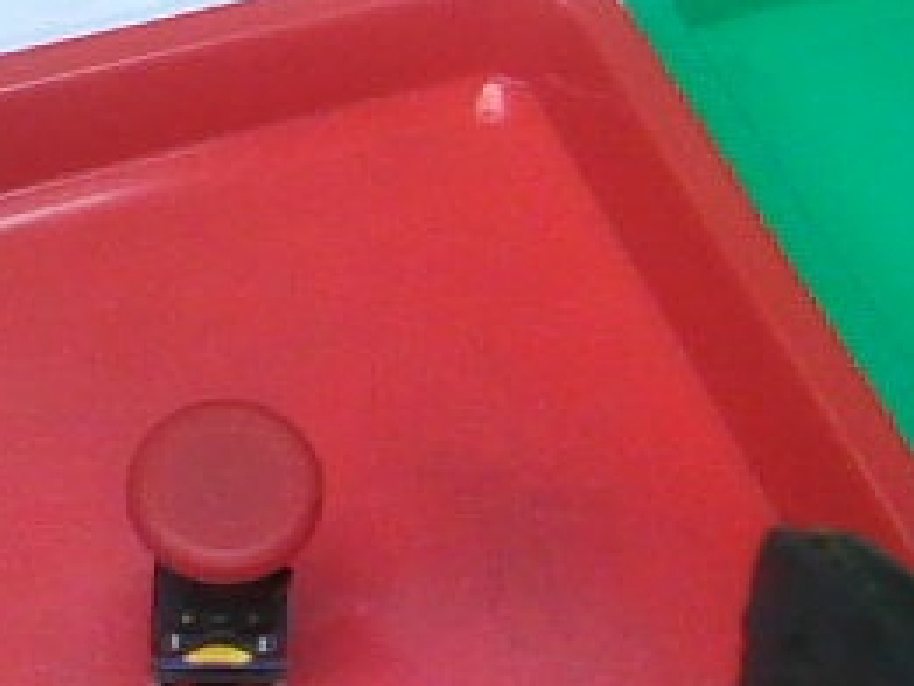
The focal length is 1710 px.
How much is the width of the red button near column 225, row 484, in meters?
My estimate is 0.036 m.
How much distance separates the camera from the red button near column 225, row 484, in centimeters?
Roughly 33.0 cm.
